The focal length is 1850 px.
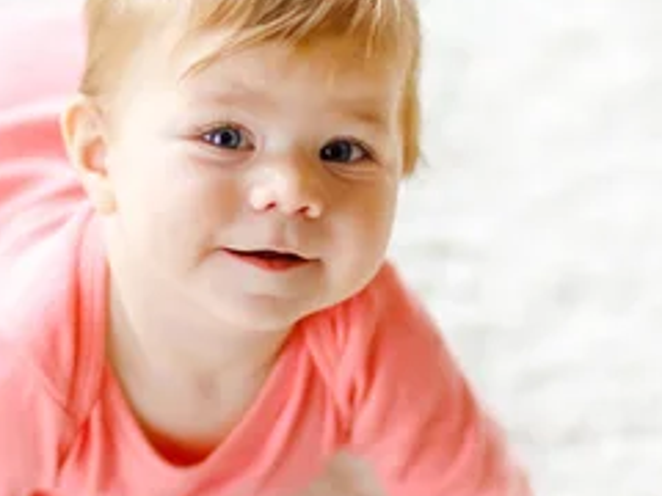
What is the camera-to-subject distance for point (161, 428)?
3.50 ft

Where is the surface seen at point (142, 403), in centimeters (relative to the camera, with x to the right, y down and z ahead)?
(-11, 9, 105)

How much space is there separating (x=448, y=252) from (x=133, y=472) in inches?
16.7

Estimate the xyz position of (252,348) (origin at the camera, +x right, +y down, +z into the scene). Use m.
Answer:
(-0.04, 0.06, 1.04)

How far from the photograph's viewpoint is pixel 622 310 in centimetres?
140

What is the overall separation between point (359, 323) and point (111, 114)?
0.62ft

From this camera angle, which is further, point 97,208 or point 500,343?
point 500,343

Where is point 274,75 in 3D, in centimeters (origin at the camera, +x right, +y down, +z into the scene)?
(-3, -8, 89)

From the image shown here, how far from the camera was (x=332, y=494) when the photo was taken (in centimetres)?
128

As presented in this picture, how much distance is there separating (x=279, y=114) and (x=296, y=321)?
0.14 m

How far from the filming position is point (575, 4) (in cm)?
161

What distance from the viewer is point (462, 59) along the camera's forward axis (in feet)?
5.11

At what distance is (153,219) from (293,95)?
3.8 inches

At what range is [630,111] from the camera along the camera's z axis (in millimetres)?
1530

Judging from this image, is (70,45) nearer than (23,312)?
No

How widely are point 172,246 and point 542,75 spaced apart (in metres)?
0.69

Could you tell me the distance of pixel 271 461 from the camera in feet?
3.59

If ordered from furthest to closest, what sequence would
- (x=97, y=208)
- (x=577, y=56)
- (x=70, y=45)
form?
(x=577, y=56) > (x=70, y=45) > (x=97, y=208)

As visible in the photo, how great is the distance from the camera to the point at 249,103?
90 cm

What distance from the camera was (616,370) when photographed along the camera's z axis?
1.36m

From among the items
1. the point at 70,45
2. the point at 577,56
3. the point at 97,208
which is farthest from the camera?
the point at 577,56

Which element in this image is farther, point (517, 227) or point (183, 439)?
point (517, 227)
